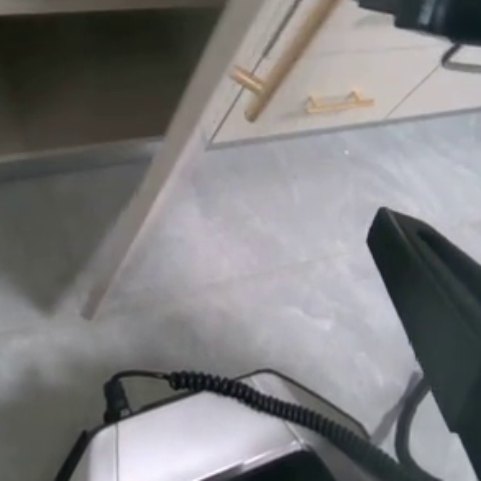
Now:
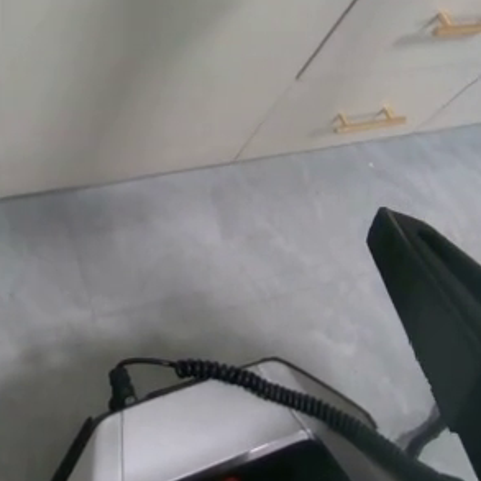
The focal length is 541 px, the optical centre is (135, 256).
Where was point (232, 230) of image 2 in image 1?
[211, 212]
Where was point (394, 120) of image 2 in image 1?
[363, 102]
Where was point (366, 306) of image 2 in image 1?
[343, 284]
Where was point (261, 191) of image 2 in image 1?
[239, 175]
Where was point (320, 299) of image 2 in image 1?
[298, 278]
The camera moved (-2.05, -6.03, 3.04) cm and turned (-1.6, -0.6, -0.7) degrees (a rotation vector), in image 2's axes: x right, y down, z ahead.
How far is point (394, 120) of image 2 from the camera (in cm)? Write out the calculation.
In image 1: (363, 102)
Lens distortion: small
Without the rotation = (363, 102) rotated by (1.6, 0.6, 0.7) degrees = (374, 88)
Parallax in y = 88 - 120 = -32 px
Pixels from centre = 88 - 256 = -168 px
Depth = (focal length * move down - pixels from centre * move ahead) / parallax = (541 * (-6.03) - (-168) * 3.04) / (-32) = (-3262.23 - (-510.72)) / (-32) = -2751.51 / (-32) = 86.0 cm
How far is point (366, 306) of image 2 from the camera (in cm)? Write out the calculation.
In image 1: (343, 284)
Lens distortion: small
Without the rotation = (343, 284) rotated by (1.6, 0.6, 0.7) degrees = (349, 272)
Parallax in y = 272 - 306 = -34 px
Pixels from centre = 272 - 256 = 16 px
Depth = (focal length * move down - pixels from centre * move ahead) / parallax = (541 * (-6.03) - 16 * 3.04) / (-34) = (-3262.23 - 48.64) / (-34) = -3310.87 / (-34) = 97.4 cm
